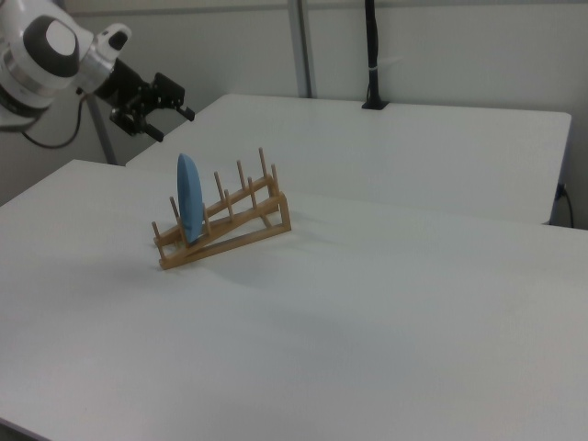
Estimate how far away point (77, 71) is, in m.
0.851
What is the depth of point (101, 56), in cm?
92.5
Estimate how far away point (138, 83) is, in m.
0.981
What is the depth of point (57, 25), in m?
0.838
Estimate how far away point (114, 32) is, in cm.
93.3
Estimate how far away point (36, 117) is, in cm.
88.0
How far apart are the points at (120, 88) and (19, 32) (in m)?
0.186
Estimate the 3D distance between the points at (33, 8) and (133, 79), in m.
0.188
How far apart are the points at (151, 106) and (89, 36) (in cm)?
15.4
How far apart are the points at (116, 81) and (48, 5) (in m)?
0.150
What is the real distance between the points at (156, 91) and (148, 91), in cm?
3.3
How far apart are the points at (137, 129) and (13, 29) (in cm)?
29.5
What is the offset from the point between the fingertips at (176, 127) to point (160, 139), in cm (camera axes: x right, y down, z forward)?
-3.6, 2.1, 1.5
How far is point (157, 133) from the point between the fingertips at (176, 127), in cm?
4.5
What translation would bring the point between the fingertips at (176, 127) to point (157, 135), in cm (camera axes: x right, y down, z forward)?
-4.0, 1.4, 1.2
